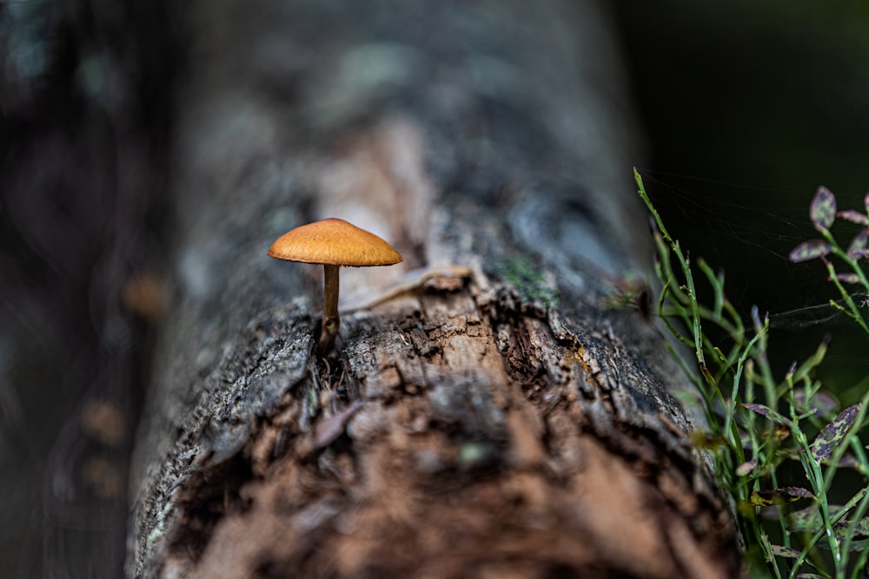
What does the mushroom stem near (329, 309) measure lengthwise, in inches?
0.9 in end to end.
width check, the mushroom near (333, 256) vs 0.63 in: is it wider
Yes
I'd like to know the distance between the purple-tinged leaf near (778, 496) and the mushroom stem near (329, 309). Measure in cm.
12.0 cm or so.
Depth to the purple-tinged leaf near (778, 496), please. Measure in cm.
Estimated at 19.8 cm.
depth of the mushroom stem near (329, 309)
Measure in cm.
Roughly 23.3 cm from the viewpoint.
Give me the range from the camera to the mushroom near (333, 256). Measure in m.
Its depth is about 0.214 m.
